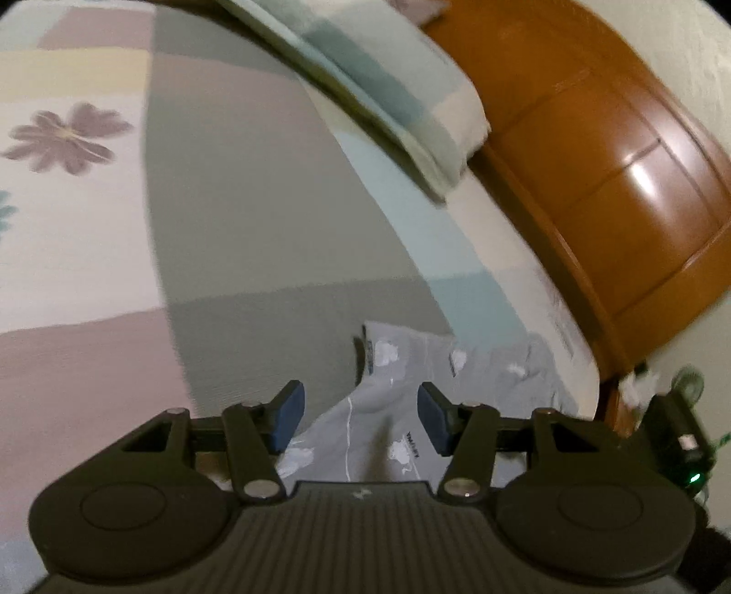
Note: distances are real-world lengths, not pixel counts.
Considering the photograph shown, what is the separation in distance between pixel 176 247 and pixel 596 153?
846mm

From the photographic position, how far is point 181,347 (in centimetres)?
15.9

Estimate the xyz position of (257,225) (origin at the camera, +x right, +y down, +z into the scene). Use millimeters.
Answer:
(-78, -62, 240)

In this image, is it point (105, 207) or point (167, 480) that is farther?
point (105, 207)

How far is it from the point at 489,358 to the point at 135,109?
0.412m

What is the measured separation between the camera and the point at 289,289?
0.227m

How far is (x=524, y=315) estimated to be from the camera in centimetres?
46.4

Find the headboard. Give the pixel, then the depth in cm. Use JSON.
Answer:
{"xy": [616, 182], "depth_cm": 57.9}

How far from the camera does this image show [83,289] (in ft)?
0.446

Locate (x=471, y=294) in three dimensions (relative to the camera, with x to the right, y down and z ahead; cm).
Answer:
(12.6, -1.6, 38.6)

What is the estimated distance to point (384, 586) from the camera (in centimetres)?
3.6

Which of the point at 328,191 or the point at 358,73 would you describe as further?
the point at 358,73

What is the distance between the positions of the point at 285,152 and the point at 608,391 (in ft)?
2.570

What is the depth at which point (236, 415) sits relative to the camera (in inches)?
3.86

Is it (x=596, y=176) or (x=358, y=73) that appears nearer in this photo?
(x=358, y=73)

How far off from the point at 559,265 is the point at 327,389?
67.6 centimetres

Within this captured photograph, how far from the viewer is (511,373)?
323 mm

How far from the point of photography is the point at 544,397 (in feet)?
1.113
